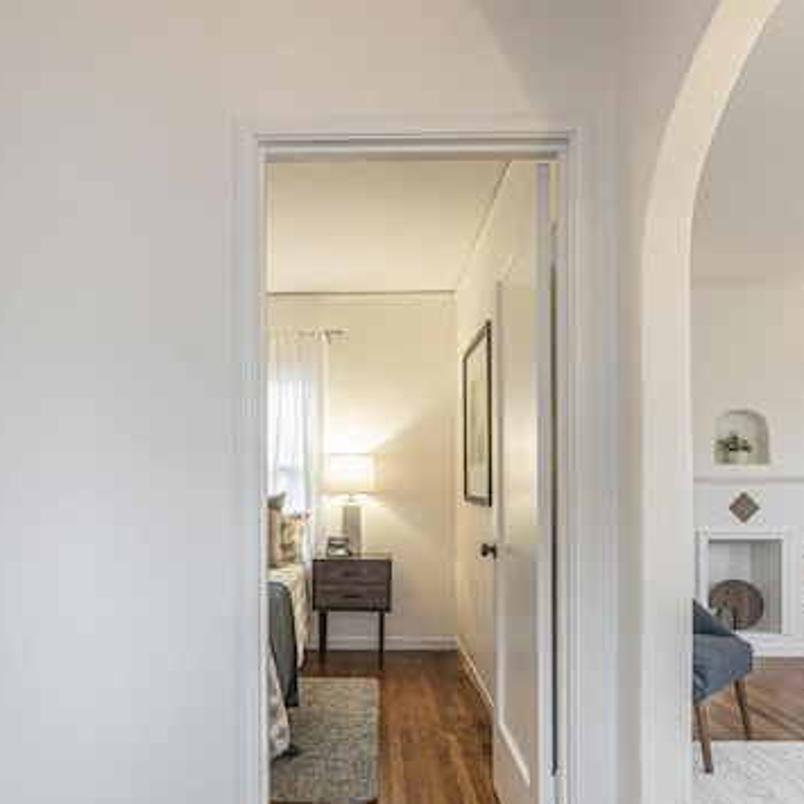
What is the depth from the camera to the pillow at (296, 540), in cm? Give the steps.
Opposite edges: (295, 511), (293, 563)
Physical size across the line of sight ~ 35.2 cm
Size in the image = sqrt((295 - 293)**2 + (563 - 511)**2) = 52 px
Focal length ~ 730 px
Depth = focal length * physical size / size in the image = 730 * 35.2 / 52 = 494.2 cm
